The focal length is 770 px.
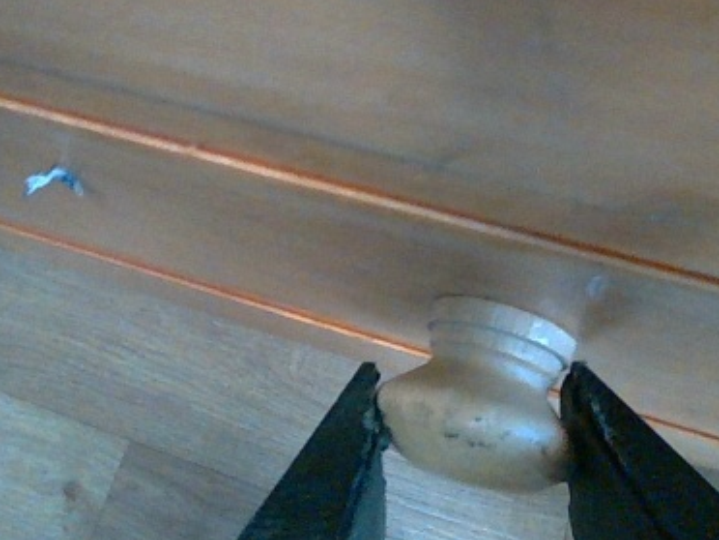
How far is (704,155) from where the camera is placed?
0.219ft

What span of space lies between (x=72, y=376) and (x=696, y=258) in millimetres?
435

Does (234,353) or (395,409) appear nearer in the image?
(395,409)

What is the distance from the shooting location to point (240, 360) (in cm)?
44.7

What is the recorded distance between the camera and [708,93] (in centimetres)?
6.5

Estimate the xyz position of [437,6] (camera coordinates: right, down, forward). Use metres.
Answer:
(0.007, -0.023, 0.065)

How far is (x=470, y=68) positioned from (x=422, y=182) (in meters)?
0.015

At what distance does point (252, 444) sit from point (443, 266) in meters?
0.358

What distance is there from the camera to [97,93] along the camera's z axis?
0.080 metres

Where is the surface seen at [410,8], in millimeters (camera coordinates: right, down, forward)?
(4, -23, 65)

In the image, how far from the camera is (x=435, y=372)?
0.088m

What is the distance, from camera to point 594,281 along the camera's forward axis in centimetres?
8.8

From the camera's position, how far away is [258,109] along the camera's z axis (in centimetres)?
7.3

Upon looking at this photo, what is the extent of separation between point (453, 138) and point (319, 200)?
2.1 centimetres

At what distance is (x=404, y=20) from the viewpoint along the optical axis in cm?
6.6

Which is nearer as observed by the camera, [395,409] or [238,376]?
[395,409]

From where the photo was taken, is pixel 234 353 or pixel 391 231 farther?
pixel 234 353

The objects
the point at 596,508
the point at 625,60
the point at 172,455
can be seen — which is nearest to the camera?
the point at 625,60

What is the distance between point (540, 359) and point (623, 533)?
0.020 meters

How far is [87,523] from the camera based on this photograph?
1.413 ft

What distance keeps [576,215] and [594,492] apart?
3.1cm

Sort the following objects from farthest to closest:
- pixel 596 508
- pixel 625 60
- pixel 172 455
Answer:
pixel 172 455, pixel 596 508, pixel 625 60

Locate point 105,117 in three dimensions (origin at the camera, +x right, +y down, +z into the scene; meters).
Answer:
(-0.028, -0.017, 0.083)
